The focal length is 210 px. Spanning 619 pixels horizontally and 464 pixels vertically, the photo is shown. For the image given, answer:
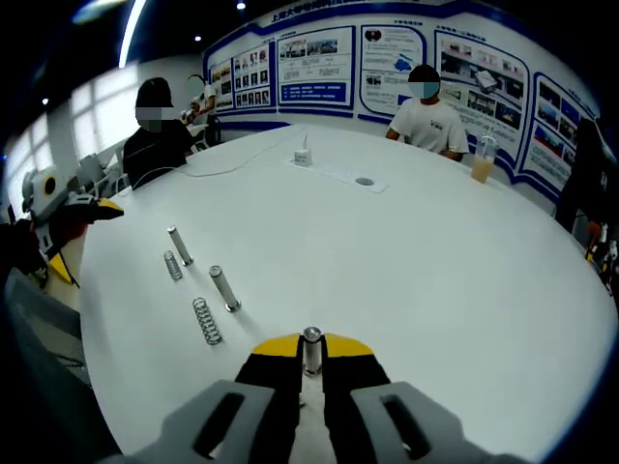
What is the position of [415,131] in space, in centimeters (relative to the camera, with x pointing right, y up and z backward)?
(64.9, 67.8, -104.8)

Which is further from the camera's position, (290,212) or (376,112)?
(376,112)

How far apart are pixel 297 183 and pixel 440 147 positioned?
3.641 ft

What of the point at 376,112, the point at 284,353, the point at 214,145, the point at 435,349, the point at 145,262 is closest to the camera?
the point at 284,353

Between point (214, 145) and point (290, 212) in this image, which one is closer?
point (290, 212)

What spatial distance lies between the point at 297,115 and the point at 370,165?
2.371 meters

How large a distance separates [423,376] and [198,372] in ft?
0.665

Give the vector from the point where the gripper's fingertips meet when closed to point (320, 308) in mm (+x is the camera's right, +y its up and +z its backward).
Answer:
(4, -8, -70)

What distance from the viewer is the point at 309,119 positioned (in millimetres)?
2296

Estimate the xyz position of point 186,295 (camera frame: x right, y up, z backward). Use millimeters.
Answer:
(-149, -66, -200)

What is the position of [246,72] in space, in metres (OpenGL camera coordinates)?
(-1.085, 2.714, -2.357)

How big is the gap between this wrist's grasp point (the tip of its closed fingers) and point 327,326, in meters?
0.060

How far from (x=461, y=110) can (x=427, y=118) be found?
795 mm

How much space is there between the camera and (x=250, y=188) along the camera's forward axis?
0.401 metres

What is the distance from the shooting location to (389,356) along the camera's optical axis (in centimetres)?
15.3

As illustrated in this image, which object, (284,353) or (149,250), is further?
(149,250)

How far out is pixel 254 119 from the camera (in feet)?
9.366

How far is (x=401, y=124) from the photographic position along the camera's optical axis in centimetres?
108.6

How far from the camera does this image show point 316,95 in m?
2.008

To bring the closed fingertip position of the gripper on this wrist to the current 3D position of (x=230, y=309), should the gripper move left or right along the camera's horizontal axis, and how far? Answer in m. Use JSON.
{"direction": "left", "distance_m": 0.089}

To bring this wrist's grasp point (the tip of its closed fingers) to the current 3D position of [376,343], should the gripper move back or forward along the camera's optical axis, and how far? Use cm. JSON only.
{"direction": "forward", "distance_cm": 3.9}

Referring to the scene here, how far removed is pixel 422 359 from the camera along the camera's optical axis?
14.6 cm

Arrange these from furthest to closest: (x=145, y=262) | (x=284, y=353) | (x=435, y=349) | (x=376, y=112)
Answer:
(x=376, y=112)
(x=145, y=262)
(x=435, y=349)
(x=284, y=353)

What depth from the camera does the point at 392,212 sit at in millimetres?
333

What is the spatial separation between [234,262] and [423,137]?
4.267 feet

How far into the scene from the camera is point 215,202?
362 millimetres

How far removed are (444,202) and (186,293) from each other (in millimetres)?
489
